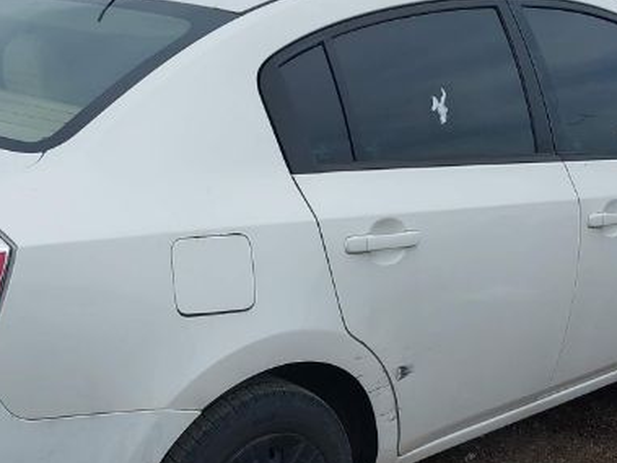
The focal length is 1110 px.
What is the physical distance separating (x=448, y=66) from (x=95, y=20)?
3.37ft

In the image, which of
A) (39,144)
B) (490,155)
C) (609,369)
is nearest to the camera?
(39,144)

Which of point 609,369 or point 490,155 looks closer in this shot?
point 490,155

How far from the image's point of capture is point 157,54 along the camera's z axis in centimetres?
277

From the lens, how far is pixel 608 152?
3.71 metres

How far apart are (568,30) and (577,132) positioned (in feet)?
1.25

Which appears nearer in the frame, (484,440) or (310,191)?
(310,191)

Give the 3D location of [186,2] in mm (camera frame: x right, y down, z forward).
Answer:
(-329, -612, 3023)

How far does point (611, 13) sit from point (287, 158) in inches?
67.5

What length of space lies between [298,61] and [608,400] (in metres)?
2.49

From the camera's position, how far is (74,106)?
267 cm

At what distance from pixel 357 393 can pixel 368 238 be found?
445mm

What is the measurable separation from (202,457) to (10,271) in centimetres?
65

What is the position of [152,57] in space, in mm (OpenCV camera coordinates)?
(-386, -426, 2768)

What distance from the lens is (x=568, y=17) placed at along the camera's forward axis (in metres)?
3.79

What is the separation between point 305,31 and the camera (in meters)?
2.95

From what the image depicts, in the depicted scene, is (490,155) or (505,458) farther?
(505,458)

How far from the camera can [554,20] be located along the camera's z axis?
3722 mm

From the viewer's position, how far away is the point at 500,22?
3519 millimetres

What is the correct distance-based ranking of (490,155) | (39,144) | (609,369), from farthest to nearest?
(609,369), (490,155), (39,144)

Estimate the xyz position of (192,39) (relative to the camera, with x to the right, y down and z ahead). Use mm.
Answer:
(-289, -475, 2799)

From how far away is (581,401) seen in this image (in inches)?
184

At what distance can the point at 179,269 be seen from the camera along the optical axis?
2.45 m
